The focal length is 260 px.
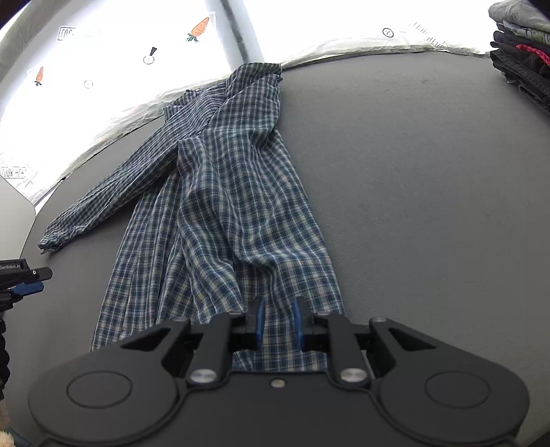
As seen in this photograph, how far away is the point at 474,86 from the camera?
327 millimetres

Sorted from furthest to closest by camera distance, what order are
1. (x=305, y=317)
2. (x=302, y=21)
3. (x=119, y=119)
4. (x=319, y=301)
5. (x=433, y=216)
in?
(x=119, y=119) > (x=302, y=21) > (x=433, y=216) > (x=319, y=301) > (x=305, y=317)

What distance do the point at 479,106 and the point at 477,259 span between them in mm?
308

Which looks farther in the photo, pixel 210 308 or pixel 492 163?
pixel 492 163

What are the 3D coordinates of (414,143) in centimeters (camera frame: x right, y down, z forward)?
(16.5, -11.8, 27.1)

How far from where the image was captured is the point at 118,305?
0.23 metres

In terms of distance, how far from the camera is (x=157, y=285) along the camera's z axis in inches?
8.93

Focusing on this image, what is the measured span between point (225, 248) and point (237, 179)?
0.08 m

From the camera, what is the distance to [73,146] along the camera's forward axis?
1.794 feet

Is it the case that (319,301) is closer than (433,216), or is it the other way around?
(319,301)

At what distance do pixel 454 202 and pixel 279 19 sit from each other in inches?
19.71

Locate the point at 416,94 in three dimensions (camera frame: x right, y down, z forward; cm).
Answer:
(22.4, -24.0, 33.3)

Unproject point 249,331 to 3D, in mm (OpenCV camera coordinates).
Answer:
(-12, 35, 91)

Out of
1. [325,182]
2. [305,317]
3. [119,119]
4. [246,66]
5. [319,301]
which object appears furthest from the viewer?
[119,119]

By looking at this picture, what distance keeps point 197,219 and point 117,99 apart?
56.3 cm

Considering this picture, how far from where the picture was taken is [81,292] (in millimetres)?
279

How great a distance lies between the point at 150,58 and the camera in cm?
42.7

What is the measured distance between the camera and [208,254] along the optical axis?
204 mm

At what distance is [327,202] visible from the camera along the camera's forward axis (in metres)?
0.25

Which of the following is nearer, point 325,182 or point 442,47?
point 325,182

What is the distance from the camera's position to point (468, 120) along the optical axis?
0.904 ft

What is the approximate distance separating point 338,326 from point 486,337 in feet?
0.52

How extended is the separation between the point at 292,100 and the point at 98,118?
550 millimetres
